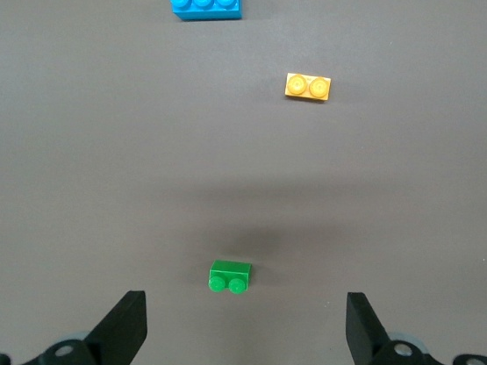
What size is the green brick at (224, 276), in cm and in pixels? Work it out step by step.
Physical span ≈ 6.3 cm
Edge pixels: (209, 275), (248, 279)
Span in pixels = √((248 - 209)² + (279 - 275)²) = 39 px
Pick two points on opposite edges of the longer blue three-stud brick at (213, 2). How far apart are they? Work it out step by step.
Physical span ≈ 9.5 cm
Edge pixels: (171, 2), (240, 2)
Span in pixels = 240 - 171 = 69 px
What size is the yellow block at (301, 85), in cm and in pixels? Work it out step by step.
Physical span ≈ 5.9 cm
Edge pixels: (286, 84), (328, 89)
Span in pixels = √((328 - 286)² + (89 - 84)²) = 42 px
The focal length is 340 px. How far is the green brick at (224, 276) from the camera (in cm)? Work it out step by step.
Distance = focal length · physical span / span in pixels = 340 · 6.3 / 39 = 54.9 cm
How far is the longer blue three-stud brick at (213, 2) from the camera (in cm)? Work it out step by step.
Distance = focal length · physical span / span in pixels = 340 · 9.5 / 69 = 46.8 cm
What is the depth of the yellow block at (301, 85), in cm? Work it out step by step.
Distance = focal length · physical span / span in pixels = 340 · 5.9 / 42 = 47.8 cm
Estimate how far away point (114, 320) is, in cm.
12.5
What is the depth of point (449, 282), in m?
0.573
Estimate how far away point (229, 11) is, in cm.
48.1
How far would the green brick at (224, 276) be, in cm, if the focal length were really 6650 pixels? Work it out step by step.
Distance = focal length · physical span / span in pixels = 6650 · 6.3 / 39 = 1074.2 cm
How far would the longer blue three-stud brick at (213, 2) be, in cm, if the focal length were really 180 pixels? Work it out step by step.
Distance = focal length · physical span / span in pixels = 180 · 9.5 / 69 = 24.8 cm
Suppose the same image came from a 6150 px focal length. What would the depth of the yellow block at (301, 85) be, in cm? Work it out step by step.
Distance = focal length · physical span / span in pixels = 6150 · 5.9 / 42 = 863.9 cm
